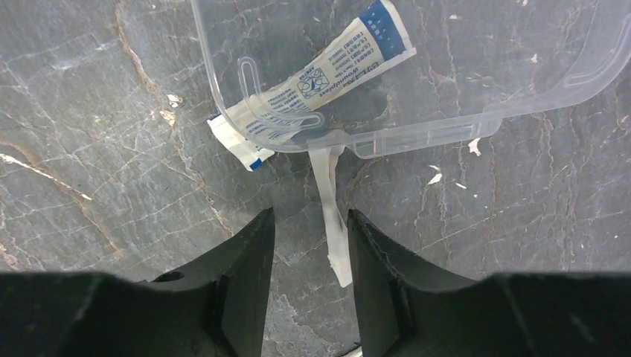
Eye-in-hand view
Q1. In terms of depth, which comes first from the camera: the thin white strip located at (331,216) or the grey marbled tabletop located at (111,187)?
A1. grey marbled tabletop

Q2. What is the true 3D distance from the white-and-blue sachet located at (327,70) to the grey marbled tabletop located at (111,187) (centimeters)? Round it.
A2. 10

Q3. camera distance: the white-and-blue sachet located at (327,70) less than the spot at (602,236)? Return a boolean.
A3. true

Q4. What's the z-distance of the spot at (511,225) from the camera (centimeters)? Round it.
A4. 19

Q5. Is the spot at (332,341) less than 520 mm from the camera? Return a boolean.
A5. true

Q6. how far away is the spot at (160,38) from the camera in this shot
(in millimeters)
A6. 112

